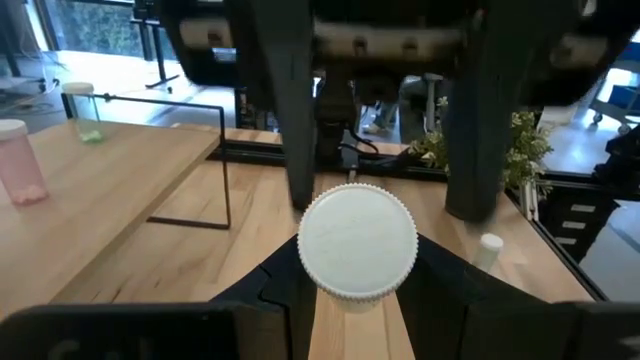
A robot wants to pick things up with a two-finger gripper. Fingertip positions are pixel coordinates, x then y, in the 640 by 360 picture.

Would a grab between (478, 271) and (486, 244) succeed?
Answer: Yes

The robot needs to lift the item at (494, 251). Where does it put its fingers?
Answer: [[461, 249], [508, 267]]

